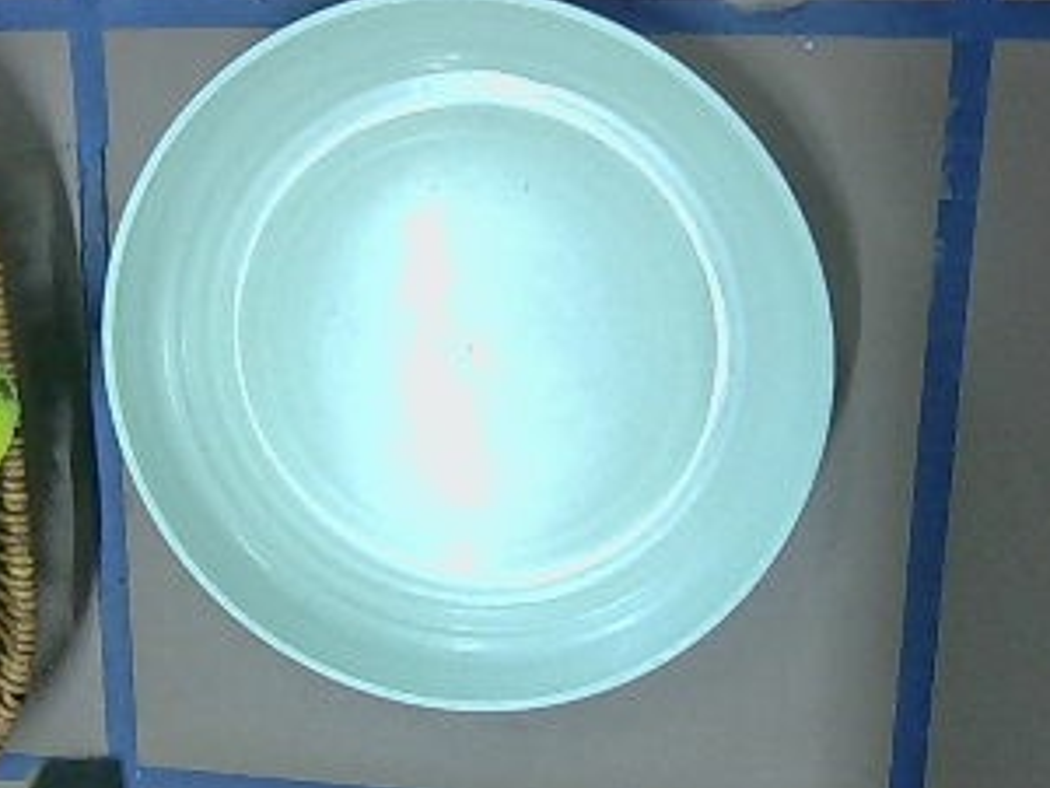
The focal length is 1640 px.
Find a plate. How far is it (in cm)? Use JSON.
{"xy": [467, 306], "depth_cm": 45.0}
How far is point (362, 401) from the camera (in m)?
0.461
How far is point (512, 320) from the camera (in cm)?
44.9
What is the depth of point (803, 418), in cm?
43.0
